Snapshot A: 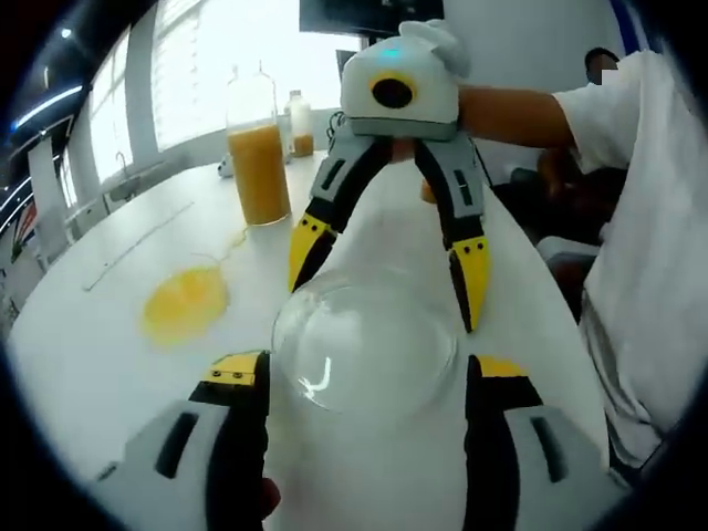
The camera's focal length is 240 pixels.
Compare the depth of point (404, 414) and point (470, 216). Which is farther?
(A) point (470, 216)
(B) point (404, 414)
(A) point (470, 216)
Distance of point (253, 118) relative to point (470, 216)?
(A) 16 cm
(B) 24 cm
(B) 24 cm
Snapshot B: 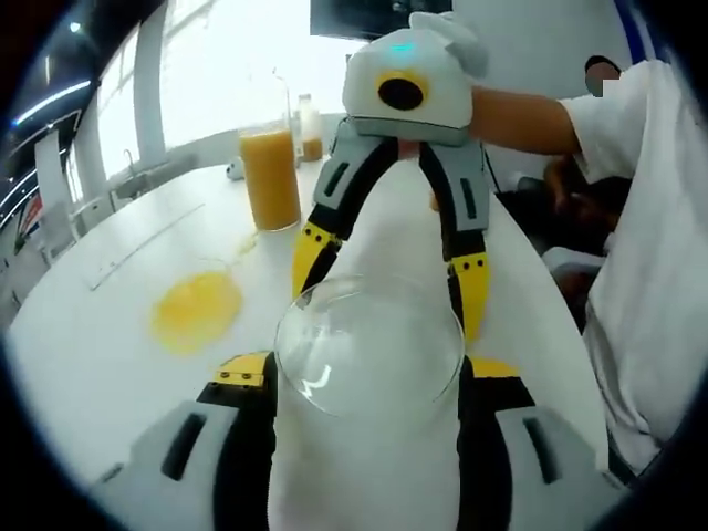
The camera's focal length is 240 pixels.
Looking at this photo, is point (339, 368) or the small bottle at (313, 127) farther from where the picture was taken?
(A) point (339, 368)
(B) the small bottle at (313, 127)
(B) the small bottle at (313, 127)
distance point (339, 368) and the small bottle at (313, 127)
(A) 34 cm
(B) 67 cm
(B) 67 cm
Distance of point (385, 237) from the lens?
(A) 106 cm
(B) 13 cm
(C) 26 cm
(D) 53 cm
(C) 26 cm
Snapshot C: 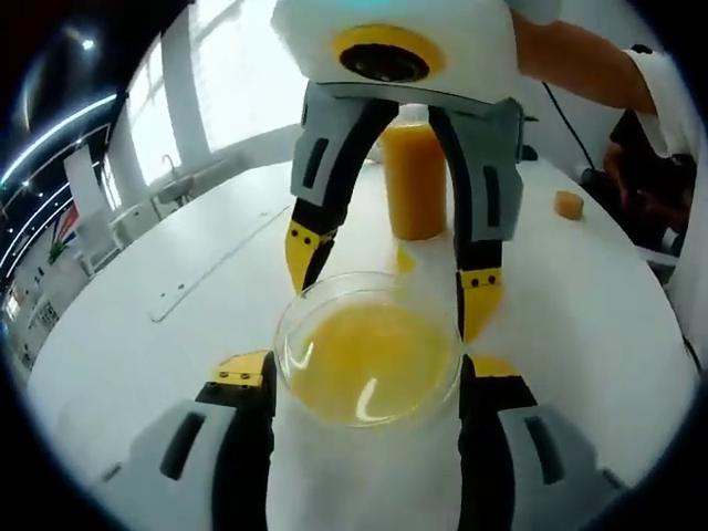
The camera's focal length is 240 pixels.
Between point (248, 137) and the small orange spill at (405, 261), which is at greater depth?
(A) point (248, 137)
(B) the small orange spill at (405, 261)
(A) point (248, 137)
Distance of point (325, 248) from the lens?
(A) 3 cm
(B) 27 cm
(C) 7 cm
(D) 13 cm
(D) 13 cm
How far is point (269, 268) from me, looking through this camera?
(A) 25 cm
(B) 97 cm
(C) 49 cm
(A) 25 cm
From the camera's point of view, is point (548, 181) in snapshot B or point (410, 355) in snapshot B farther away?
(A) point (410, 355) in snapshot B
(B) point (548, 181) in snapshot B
(B) point (548, 181) in snapshot B
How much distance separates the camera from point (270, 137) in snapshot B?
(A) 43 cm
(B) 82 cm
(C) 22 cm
(C) 22 cm
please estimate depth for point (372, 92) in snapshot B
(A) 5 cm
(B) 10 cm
(B) 10 cm
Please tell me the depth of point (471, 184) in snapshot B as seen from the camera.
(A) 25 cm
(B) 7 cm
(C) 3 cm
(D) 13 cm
(D) 13 cm
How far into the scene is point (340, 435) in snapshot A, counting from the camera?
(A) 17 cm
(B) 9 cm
(B) 9 cm
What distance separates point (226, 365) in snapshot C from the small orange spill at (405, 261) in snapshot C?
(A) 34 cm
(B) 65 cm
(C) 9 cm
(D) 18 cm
(D) 18 cm
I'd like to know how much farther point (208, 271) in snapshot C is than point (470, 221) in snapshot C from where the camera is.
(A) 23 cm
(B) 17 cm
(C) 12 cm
(B) 17 cm
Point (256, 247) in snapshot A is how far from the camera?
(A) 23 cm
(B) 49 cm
(A) 23 cm
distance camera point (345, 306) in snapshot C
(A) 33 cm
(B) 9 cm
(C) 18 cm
(C) 18 cm
